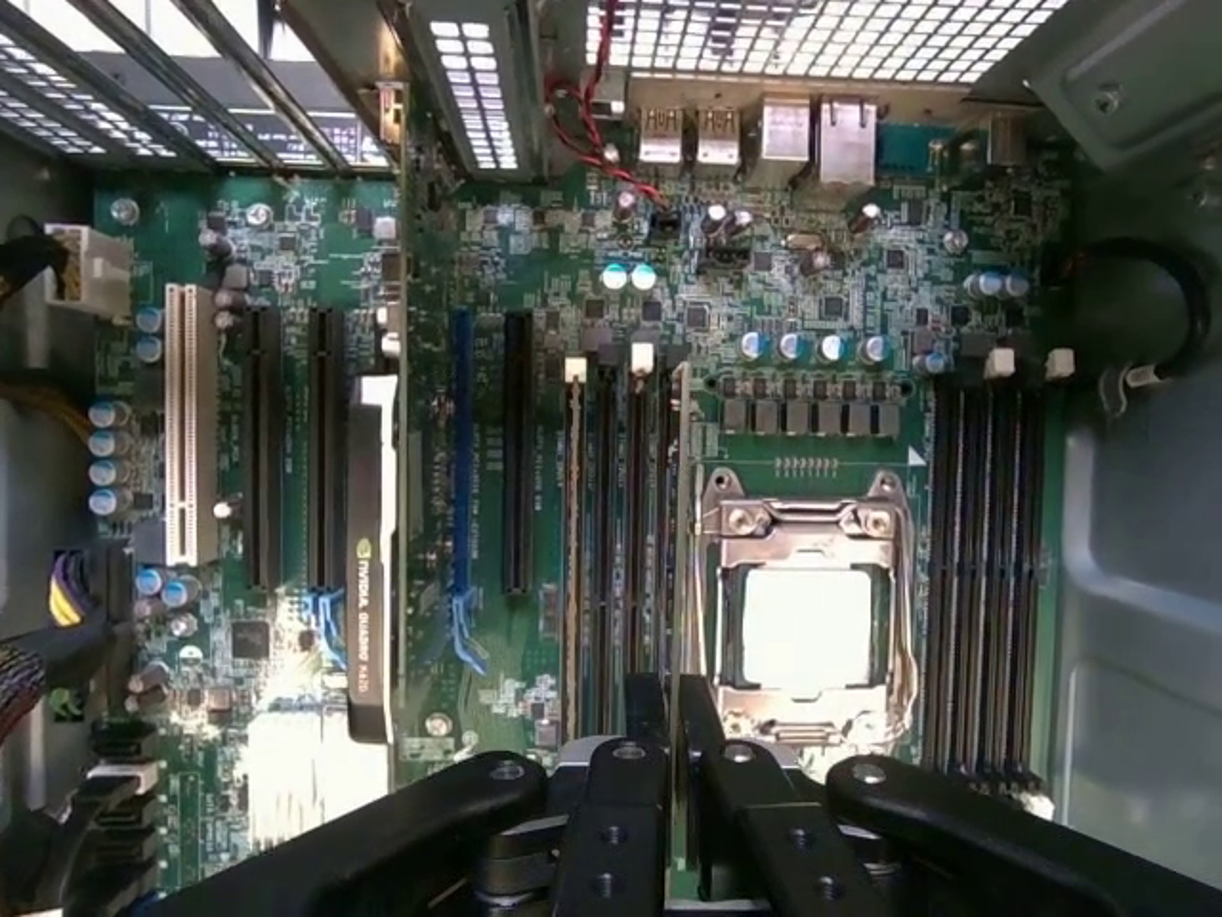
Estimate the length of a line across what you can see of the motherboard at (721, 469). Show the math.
Physical span ≈ 31.5 cm
Edges: (110, 538), (1053, 433)
Apparent span = √((1053 - 110)² + (538 - 433)²) = 949 px
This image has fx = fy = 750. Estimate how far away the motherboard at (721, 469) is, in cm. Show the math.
Distance from the camera = focal length · physical span / apparent span = 750 · 31.5 / 949 = 24.9 cm
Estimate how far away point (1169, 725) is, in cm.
21.2
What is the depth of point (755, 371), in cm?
24.9
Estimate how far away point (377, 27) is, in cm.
15.1
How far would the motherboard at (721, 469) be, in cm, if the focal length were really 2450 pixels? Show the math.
Distance from the camera = focal length · physical span / apparent span = 2450 · 31.5 / 949 = 81.3 cm
